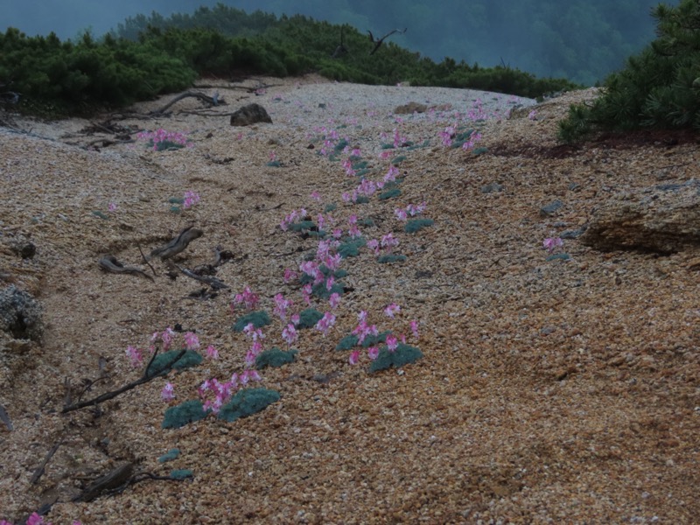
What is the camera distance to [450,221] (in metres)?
7.64

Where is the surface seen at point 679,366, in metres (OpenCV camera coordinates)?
(2.17, 0.68, 3.92)

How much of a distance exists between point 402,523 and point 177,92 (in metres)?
19.4

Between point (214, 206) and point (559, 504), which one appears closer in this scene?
point (559, 504)

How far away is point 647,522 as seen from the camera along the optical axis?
2.89 metres

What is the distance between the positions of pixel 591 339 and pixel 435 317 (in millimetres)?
1436

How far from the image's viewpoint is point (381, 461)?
12.5 feet

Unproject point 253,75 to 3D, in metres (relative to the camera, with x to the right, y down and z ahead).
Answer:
(-4.08, -7.88, 25.12)

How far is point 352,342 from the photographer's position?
5250mm

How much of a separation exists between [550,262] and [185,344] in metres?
3.64

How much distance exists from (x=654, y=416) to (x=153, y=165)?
9848mm

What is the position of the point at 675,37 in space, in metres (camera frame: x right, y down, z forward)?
(4.28, -2.96, 7.83)

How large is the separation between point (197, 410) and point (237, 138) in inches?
398

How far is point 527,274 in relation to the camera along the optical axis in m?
5.81

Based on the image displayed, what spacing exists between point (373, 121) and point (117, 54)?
10.3 m

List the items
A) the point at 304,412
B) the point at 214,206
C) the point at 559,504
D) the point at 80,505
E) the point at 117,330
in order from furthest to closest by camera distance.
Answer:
the point at 214,206 > the point at 117,330 > the point at 304,412 > the point at 80,505 > the point at 559,504

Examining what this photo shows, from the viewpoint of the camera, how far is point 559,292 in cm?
530

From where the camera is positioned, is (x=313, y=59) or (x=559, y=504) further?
(x=313, y=59)

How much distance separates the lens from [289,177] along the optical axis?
36.7 feet

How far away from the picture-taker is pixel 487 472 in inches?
137

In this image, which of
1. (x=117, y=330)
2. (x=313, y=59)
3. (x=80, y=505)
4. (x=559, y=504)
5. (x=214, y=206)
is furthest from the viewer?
(x=313, y=59)

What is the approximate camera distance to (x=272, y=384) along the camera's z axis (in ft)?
16.1

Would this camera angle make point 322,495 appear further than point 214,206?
No
